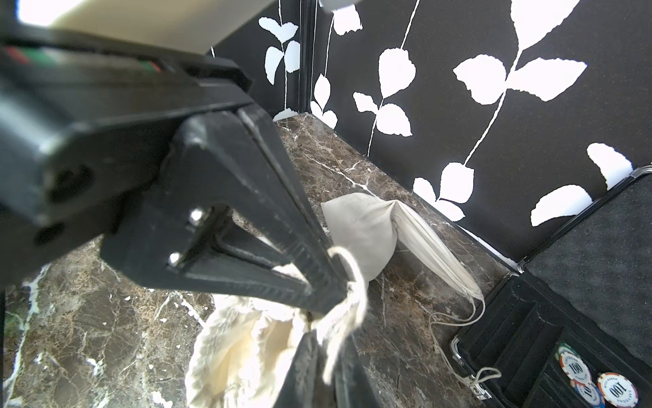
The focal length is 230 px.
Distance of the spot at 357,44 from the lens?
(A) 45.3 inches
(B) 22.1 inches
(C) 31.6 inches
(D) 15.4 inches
B
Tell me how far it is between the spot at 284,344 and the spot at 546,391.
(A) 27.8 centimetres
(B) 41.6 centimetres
B
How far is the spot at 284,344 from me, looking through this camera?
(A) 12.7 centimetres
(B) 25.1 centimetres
A
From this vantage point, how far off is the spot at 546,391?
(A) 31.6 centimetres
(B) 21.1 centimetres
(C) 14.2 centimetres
A
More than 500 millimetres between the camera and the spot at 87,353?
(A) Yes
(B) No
B
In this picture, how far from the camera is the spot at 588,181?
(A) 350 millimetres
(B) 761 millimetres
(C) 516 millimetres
A
